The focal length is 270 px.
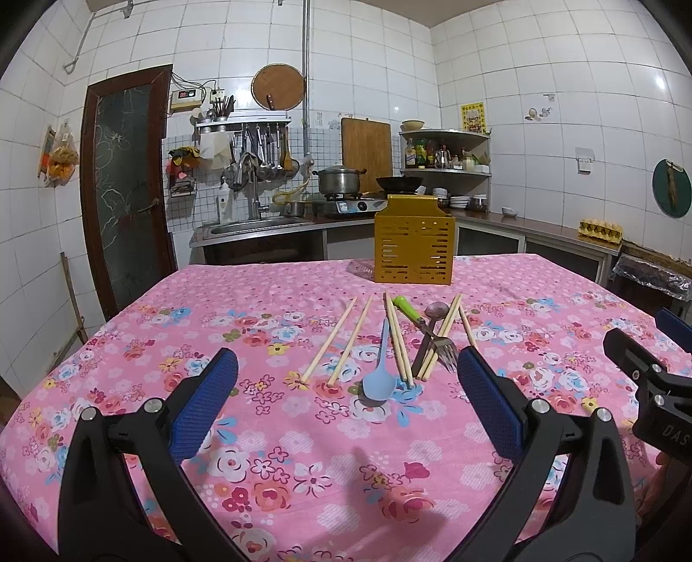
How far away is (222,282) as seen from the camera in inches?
20.85

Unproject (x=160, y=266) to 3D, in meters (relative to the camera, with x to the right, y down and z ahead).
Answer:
(-1.166, -0.059, 1.396)

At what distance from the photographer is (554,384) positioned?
0.20 meters

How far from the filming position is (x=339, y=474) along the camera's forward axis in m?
0.15

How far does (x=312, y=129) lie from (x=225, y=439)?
1829 mm

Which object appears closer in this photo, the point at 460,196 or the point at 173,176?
the point at 173,176

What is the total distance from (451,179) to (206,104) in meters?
2.00

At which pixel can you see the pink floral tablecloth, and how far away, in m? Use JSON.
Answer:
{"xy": [303, 454], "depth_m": 0.166}

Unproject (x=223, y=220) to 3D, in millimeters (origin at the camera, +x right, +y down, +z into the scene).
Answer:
(-724, -329, 1454)

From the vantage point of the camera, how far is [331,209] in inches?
53.90

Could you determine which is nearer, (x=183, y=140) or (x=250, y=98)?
(x=183, y=140)

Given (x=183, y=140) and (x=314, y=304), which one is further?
(x=183, y=140)

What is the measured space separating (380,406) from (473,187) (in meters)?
2.21

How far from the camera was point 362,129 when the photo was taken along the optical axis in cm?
175.3

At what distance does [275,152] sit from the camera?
150.1 cm

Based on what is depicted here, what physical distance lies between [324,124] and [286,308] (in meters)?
1.64

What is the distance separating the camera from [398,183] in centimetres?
159.2

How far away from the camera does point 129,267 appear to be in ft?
4.28
